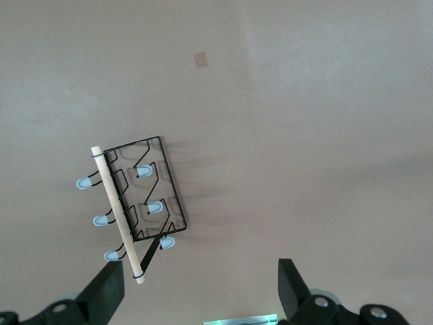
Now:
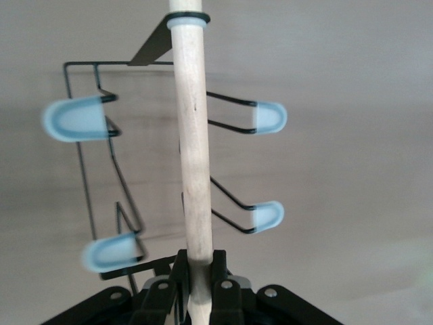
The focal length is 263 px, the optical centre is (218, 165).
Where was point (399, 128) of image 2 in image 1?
[408, 117]
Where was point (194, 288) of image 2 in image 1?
moved
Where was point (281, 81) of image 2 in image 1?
[293, 104]
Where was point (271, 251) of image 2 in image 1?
[315, 226]
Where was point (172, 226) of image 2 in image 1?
[237, 208]
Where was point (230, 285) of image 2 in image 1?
on the gripper
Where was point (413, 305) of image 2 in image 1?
out of view
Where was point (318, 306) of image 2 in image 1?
[374, 278]
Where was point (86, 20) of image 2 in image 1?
[176, 98]
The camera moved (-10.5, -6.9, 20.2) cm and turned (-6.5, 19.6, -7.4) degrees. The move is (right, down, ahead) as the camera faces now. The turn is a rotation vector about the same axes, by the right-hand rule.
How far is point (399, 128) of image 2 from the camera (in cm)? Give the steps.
In image 1: (408, 117)
Lens distortion: small
With the camera's turn undone = (408, 117) rotated by (6.5, -19.6, 7.4) degrees = (303, 112)
Parallax in x = 303 − 399 = -96 px
Pixels from centre = 303 − 218 = 85 px
Depth = (focal length × move right − pixels from centre × move ahead) / parallax = (263 × (-10.5) − 85 × 20.2) / (-96) = (-2761.5 − 1717) / (-96) = -4478.5 / (-96) = 46.7 cm
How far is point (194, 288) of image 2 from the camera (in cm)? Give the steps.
In image 1: it moved, so can't triangulate
Depth ≈ 14.0 cm
